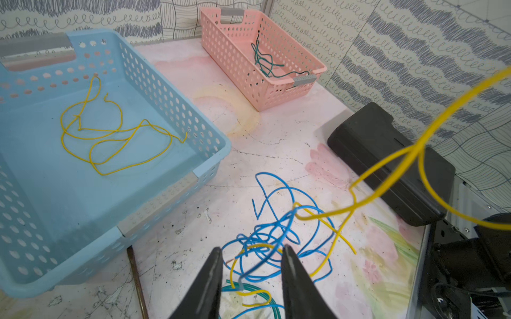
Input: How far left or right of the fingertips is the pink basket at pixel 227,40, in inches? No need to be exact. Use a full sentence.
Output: The left-right offset of the pink basket at pixel 227,40 with respect to the end effector is 2 inches left.
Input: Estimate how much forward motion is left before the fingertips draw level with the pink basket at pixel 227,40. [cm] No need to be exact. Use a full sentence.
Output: The fingertips would draw level with the pink basket at pixel 227,40 after a forward move of 40 centimetres.
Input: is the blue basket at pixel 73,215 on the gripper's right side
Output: no
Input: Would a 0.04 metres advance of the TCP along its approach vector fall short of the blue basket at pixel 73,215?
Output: yes
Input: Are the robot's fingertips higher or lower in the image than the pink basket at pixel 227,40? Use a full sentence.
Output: In the image, the robot's fingertips appear lower than the pink basket at pixel 227,40.
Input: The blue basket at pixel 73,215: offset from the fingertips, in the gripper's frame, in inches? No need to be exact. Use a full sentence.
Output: Using the gripper's own axes, the move from the fingertips to the blue basket at pixel 73,215 is 8 inches left, 3 inches down and 4 inches forward.
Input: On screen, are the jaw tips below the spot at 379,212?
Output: Yes.
